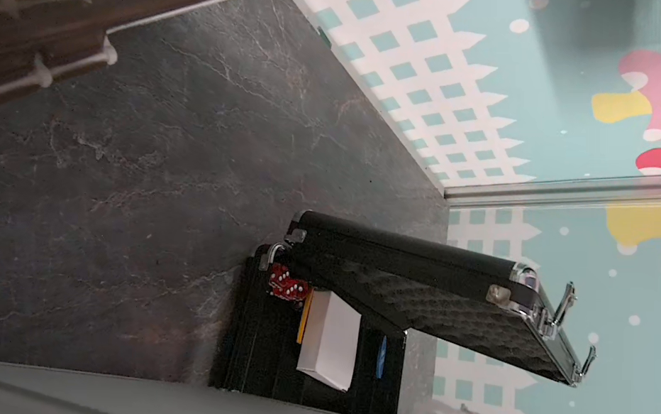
Which is the closer of the two, pixel (637, 289) or pixel (299, 230)?
[1] pixel (299, 230)
[2] pixel (637, 289)
1
Which is the closer of the two, pixel (591, 287) or pixel (591, 67)?
[1] pixel (591, 67)
[2] pixel (591, 287)
1
Which is the closer of the two, pixel (627, 148) or pixel (567, 84)?
[1] pixel (567, 84)
[2] pixel (627, 148)
1
Based on this photo, what's the distance between pixel (591, 67) and pixel (496, 402)?
[1] 107.7 centimeters
[2] 51.5 centimeters
2
